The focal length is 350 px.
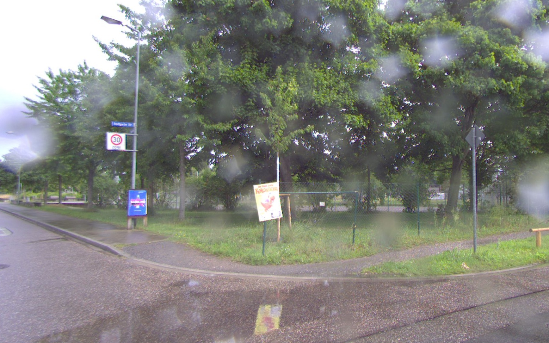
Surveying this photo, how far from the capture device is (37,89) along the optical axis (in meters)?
25.7

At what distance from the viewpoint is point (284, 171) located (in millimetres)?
18813

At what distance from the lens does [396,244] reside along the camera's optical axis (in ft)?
30.9

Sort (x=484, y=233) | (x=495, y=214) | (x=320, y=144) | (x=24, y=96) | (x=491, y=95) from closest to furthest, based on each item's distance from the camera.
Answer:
(x=484, y=233) → (x=491, y=95) → (x=495, y=214) → (x=320, y=144) → (x=24, y=96)

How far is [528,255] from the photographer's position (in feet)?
24.8

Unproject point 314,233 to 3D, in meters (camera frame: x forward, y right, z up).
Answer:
(10.50, 1.23, -1.83)

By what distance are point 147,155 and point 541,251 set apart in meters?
16.3

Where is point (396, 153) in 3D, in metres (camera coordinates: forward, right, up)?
(26.34, 9.51, 1.38)

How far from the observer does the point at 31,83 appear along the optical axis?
25238mm

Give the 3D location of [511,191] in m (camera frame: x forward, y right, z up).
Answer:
(26.87, 19.32, -1.55)

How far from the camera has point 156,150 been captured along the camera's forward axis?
16250 mm

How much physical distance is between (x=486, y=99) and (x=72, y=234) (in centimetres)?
1577

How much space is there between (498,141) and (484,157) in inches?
595

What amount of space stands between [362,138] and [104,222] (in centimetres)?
1869

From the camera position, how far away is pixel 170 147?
1841 cm

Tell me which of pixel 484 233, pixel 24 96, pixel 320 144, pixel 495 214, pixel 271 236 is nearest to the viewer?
pixel 271 236

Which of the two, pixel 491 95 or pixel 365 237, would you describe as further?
pixel 491 95

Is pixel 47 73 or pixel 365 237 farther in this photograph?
pixel 47 73

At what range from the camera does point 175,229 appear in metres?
11.6

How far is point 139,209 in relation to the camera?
42.6 ft

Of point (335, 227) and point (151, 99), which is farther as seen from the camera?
point (151, 99)

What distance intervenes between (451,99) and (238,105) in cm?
880

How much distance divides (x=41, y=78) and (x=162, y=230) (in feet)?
64.6
